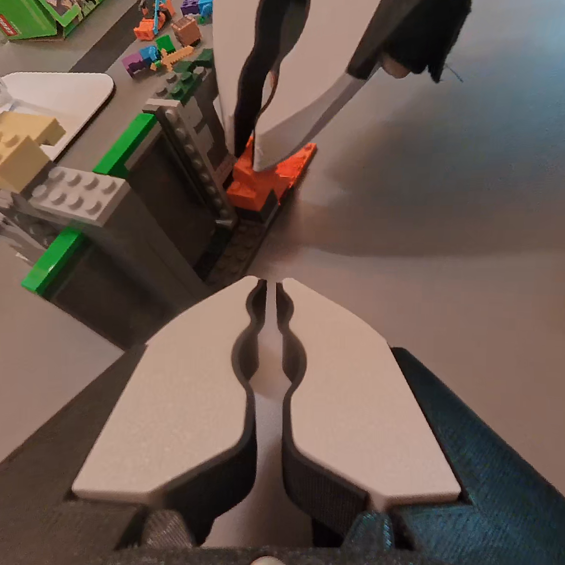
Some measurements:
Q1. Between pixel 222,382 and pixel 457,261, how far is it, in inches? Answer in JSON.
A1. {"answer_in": 5.2}

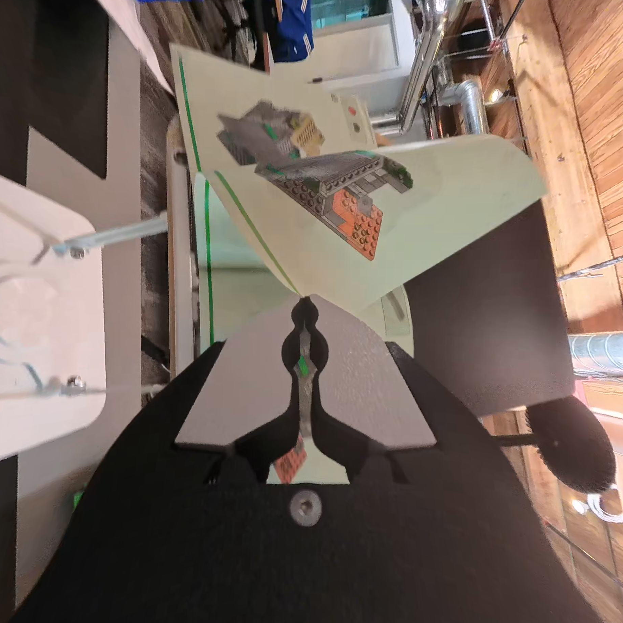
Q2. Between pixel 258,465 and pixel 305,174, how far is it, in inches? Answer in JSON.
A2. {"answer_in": 5.9}

